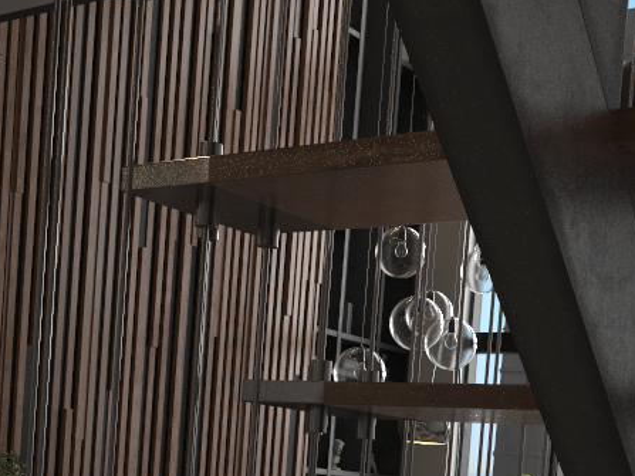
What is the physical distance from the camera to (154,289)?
25.1ft

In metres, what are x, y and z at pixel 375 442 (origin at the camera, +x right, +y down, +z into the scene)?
(0.47, 1.63, 10.10)

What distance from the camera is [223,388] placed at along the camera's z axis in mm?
8078

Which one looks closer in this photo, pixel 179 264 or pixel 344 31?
pixel 344 31

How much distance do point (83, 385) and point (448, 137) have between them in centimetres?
630

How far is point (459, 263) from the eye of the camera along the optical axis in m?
10.0

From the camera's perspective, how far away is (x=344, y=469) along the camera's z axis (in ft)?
31.8

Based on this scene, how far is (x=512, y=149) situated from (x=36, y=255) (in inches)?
243

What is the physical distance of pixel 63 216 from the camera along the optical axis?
716 centimetres

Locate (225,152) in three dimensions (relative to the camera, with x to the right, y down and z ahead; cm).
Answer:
(-57, -51, 823)

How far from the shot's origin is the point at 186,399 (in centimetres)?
782

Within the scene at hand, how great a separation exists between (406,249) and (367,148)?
460 cm

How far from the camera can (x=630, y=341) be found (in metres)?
1.18

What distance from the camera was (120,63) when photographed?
7.60m

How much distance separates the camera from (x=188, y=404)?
7830 millimetres

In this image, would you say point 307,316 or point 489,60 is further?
point 307,316

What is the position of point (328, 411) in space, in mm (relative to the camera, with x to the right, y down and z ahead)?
(15, 236, 1741)

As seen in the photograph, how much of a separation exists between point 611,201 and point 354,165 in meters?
0.29

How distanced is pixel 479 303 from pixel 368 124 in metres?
1.63

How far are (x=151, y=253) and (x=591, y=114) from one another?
668 cm

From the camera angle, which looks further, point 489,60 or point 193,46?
point 193,46

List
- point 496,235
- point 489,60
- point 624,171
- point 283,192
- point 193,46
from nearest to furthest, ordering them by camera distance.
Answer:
point 489,60 < point 496,235 < point 624,171 < point 283,192 < point 193,46

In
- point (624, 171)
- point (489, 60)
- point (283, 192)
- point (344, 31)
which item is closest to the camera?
point (489, 60)
